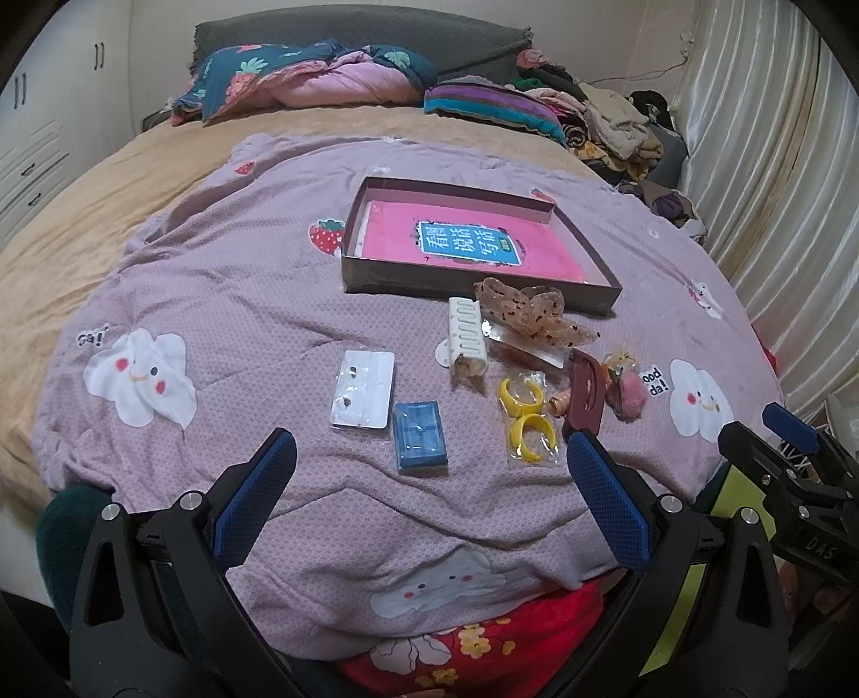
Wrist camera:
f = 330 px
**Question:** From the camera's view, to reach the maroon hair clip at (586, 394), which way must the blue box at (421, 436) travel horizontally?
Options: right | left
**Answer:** right

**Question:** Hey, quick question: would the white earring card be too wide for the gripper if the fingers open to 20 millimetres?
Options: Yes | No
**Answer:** Yes

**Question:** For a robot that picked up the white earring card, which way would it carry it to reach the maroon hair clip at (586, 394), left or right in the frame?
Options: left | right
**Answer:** right

